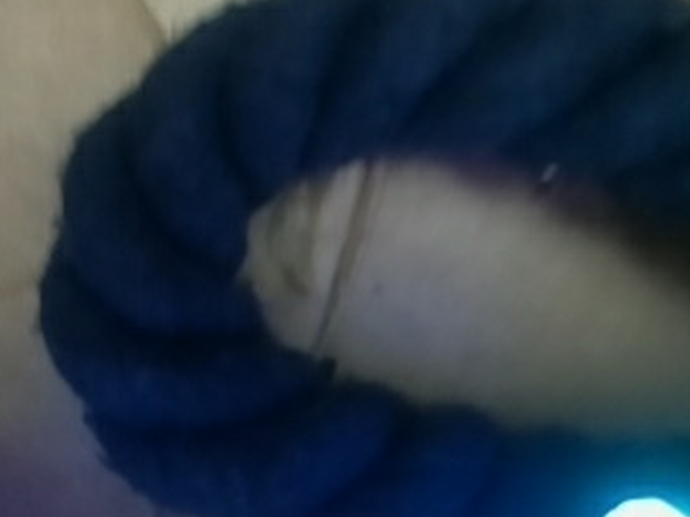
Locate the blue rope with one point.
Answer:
(215, 370)

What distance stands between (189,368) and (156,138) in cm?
1.8

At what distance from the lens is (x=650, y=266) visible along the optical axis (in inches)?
3.42

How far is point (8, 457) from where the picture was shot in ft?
0.276

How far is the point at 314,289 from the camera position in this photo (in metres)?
0.084

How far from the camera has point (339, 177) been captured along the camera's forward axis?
0.268 ft

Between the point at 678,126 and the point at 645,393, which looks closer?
the point at 678,126

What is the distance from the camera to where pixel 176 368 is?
65 mm

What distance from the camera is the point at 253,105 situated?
6.4 cm

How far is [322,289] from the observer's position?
84 mm

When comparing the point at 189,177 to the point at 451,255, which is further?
the point at 451,255

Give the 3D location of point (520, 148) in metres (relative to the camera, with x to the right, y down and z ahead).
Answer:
(0.014, -0.008, 0.067)

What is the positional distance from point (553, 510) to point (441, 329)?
0.020 meters

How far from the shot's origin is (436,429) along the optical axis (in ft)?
0.253

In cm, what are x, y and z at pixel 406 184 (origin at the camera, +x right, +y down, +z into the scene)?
(0.6, -0.7, 8.4)

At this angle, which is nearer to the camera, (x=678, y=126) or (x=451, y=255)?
(x=678, y=126)
